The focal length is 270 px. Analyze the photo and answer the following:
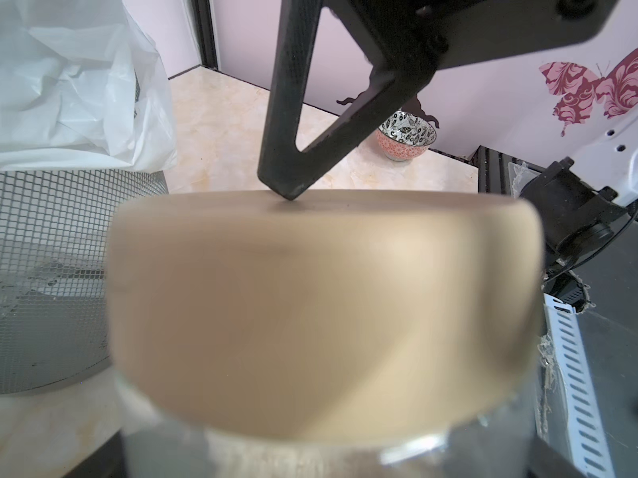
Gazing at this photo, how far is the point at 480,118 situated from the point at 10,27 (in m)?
0.710

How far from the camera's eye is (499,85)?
535 millimetres

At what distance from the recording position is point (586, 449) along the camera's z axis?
264 mm

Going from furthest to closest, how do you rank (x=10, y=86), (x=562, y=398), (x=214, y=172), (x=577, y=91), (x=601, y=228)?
(x=577, y=91)
(x=214, y=172)
(x=562, y=398)
(x=601, y=228)
(x=10, y=86)

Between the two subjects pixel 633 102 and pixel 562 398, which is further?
pixel 633 102

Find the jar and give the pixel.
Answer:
[349,459]

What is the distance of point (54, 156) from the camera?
0.112 meters

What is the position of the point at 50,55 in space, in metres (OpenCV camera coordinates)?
(-0.110, -0.070, 0.106)

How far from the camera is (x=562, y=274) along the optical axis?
0.338m

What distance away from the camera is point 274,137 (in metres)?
0.078

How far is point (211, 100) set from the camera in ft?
1.856

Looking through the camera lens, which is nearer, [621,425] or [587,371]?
[621,425]

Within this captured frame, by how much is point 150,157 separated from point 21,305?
0.244 m

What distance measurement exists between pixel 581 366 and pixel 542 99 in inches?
18.67

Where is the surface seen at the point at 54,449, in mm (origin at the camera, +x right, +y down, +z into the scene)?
(-210, 156, 216)

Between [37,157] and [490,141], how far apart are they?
0.742 m

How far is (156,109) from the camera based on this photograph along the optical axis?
0.160 metres

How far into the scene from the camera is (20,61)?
97 mm
